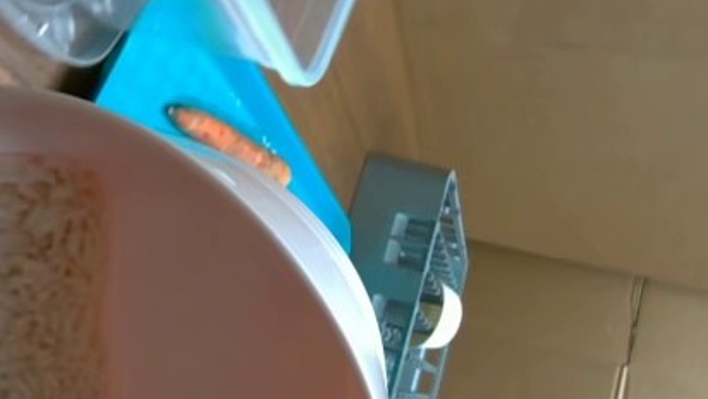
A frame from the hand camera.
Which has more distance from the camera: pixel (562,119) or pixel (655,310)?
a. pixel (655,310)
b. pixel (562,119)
a
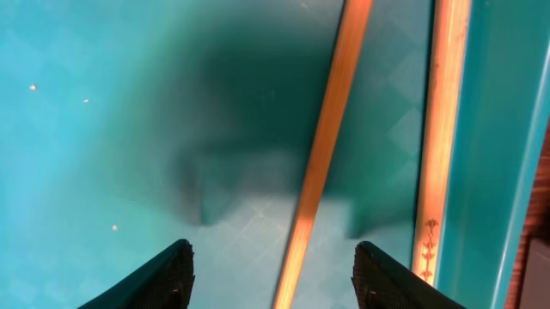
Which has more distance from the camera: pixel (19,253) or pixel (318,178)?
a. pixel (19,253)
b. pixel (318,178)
a
